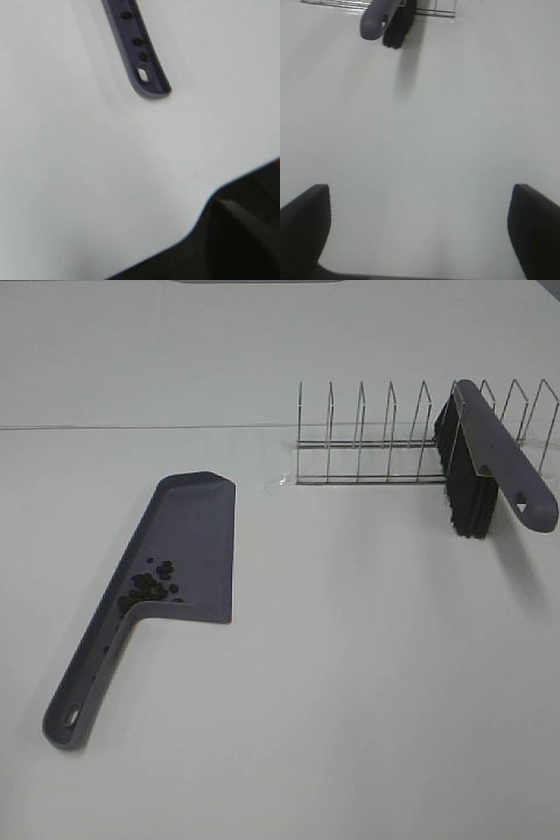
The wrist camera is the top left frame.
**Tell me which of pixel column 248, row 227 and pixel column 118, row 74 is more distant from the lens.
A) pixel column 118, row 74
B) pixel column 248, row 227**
A

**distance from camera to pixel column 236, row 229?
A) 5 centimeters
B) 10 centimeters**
B

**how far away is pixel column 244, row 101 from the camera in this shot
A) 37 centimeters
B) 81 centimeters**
A

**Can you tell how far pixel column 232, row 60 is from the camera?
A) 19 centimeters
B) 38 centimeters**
B

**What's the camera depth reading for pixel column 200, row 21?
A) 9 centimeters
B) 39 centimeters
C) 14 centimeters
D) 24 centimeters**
B

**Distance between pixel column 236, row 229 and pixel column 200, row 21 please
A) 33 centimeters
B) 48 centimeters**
A

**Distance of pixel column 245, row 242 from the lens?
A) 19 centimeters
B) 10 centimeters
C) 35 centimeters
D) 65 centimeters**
B

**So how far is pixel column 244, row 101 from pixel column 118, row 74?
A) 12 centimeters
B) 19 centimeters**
A

